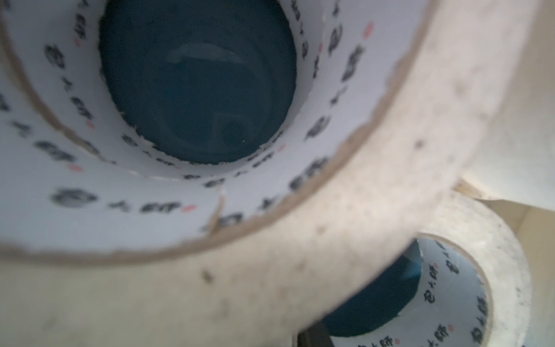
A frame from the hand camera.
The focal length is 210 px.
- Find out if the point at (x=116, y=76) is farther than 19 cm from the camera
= No
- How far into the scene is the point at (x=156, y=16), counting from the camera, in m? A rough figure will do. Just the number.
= 0.08
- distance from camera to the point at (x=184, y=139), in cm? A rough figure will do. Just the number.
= 9
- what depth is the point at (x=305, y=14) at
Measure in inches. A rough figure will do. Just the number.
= 3
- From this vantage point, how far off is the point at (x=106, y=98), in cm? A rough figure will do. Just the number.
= 8
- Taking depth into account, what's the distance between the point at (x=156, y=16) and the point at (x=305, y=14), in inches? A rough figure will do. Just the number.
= 2
